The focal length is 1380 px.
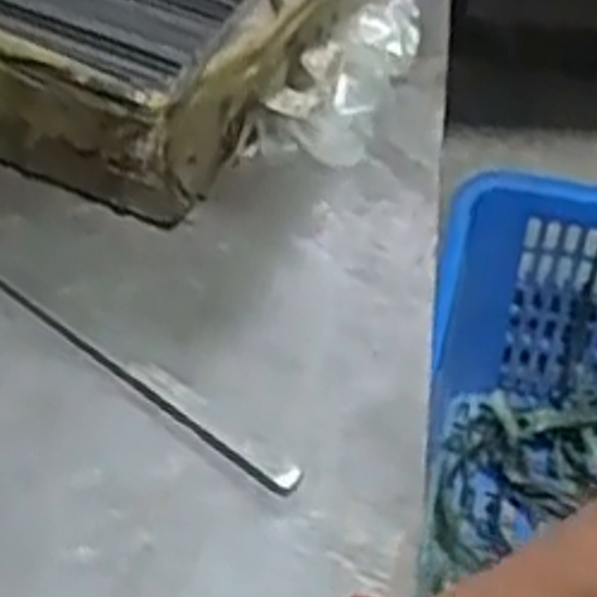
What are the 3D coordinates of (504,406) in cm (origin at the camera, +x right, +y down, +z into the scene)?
(18.7, 9.8, 126.0)

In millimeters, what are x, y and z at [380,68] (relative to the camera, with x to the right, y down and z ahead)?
(33, -95, 567)

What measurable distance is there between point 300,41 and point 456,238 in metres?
0.665

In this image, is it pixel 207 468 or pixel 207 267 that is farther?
pixel 207 267

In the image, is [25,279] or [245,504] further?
[25,279]

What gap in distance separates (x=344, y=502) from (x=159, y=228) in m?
0.138

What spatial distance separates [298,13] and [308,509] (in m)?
0.187

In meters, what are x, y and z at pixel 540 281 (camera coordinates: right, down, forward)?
(0.209, -0.015, 1.199)

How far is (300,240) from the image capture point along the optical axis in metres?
0.532

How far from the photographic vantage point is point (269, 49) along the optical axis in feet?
1.650

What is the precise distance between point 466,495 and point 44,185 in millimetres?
789

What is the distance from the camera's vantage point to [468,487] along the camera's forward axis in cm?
126.1

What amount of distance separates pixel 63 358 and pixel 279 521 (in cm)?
10.2

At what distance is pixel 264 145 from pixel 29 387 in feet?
0.450

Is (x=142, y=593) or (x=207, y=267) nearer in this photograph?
(x=142, y=593)

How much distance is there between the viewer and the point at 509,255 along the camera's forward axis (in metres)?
1.185

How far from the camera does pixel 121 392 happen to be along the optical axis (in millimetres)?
489

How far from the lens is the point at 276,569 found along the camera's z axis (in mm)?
452

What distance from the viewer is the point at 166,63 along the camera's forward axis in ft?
1.847

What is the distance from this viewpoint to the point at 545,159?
1562 mm

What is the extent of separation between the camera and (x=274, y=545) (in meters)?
0.458
